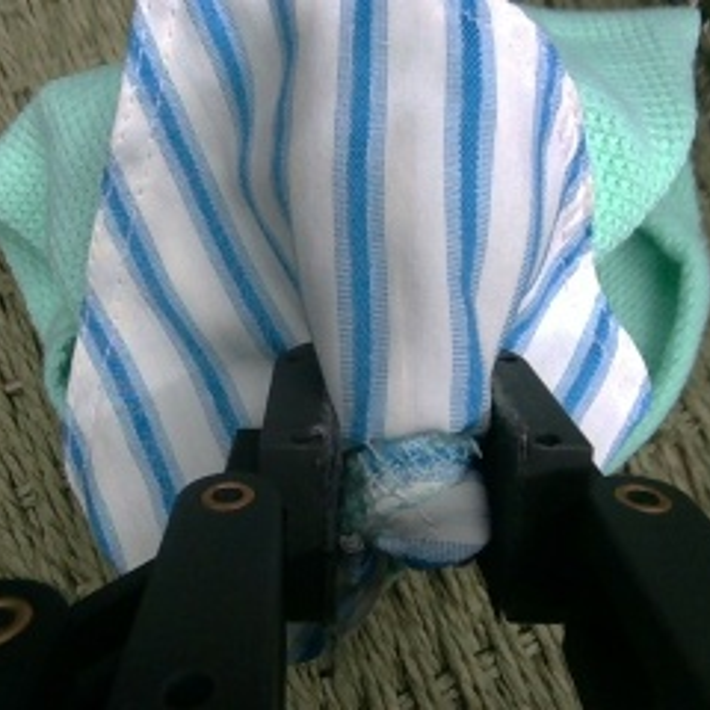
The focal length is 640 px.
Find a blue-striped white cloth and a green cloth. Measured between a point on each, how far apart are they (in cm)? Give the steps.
Blue-striped white cloth: at (347, 205), depth ≈ 8.2 cm
Green cloth: at (28, 187), depth ≈ 12.9 cm
Offset across the image ≈ 6.6 cm
Depth offset = 12.9 − 8.2 = 4.7 cm
Straight-line distance = √(offset across the image² + depth offset²) = √(6.6² + 4.7²) = 8.1 cm
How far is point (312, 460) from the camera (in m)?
0.08
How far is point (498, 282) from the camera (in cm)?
8.6
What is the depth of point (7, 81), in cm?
17.0
